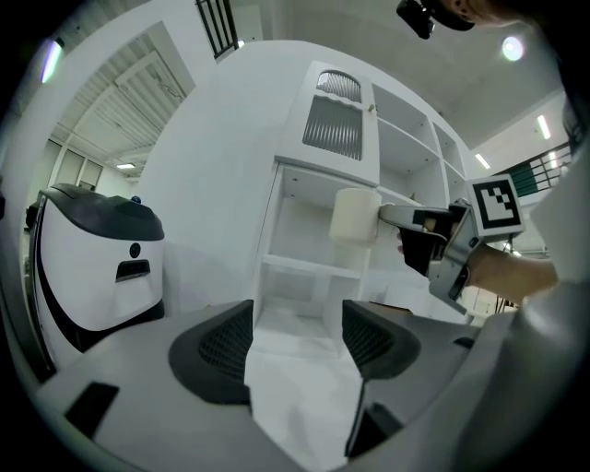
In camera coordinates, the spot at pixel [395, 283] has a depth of 62.2 cm.
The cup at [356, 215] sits 21.2 cm from the camera.
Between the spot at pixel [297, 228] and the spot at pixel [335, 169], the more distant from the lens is the spot at pixel [297, 228].
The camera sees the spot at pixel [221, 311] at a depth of 6.4 cm.
